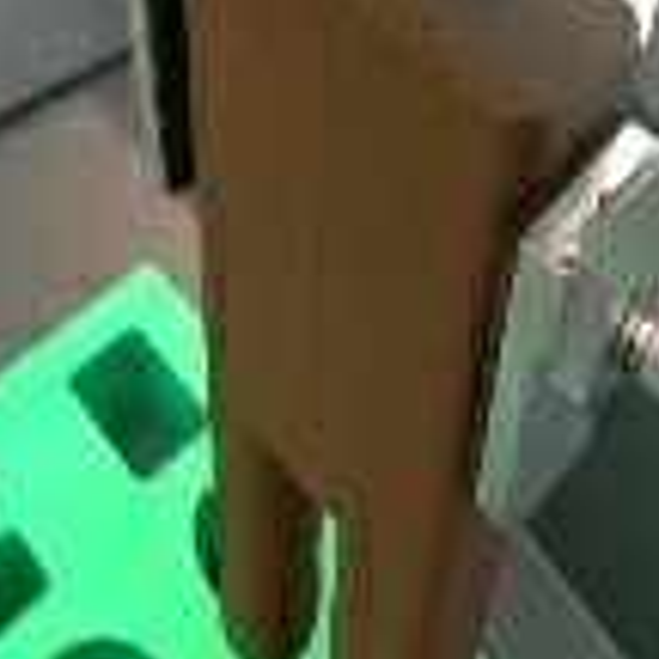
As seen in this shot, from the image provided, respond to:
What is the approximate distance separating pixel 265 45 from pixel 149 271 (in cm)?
28.3

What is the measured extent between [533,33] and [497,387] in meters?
0.032

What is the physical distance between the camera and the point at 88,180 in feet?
1.652

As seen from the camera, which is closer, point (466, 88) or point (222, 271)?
point (466, 88)

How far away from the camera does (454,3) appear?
0.375ft

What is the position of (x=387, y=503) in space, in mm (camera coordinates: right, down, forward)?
(9, 21, 150)

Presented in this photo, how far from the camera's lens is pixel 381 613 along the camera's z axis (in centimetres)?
16.5

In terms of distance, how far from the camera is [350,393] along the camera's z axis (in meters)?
0.147

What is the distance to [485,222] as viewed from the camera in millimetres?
113

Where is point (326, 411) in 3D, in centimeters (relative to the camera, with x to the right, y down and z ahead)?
(-0.1, 1.0, 15.3)

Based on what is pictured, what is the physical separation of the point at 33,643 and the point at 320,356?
0.207m

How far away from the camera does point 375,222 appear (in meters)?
0.127

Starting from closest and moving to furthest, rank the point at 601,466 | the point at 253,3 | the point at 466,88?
1. the point at 466,88
2. the point at 253,3
3. the point at 601,466

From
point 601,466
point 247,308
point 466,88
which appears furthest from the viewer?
point 601,466

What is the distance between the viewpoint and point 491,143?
108 millimetres

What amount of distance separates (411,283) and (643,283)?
0.101 feet

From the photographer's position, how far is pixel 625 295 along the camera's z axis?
108mm

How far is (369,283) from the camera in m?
0.133

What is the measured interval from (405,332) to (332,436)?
2.9 cm

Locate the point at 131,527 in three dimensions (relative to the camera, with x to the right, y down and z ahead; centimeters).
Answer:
(-7.2, 5.4, 33.9)

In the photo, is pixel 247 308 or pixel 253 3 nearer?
pixel 253 3

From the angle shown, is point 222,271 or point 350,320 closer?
point 350,320

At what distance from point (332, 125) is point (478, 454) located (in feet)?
0.130
